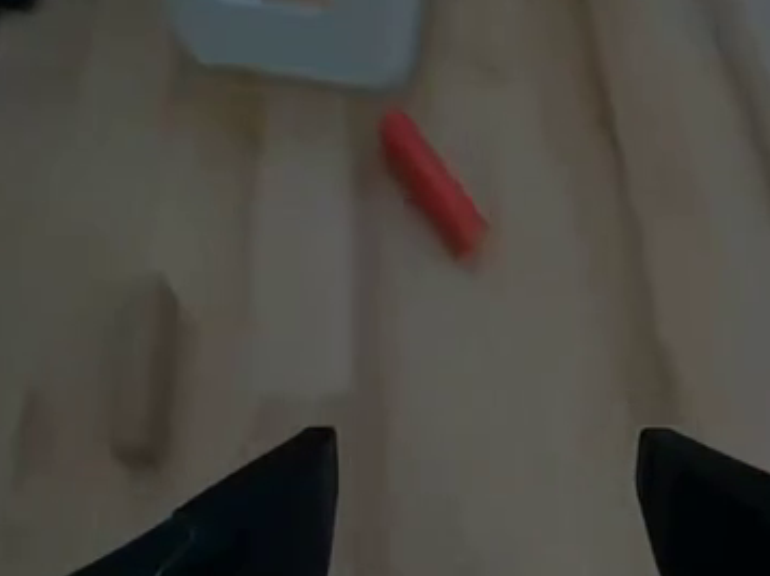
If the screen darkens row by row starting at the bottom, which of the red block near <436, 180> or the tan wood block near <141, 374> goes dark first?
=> the tan wood block
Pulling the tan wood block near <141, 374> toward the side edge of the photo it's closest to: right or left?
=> left
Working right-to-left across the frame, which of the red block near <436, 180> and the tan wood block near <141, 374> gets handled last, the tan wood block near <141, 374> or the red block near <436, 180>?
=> the tan wood block
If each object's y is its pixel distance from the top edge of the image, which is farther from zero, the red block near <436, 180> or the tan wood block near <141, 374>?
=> the tan wood block
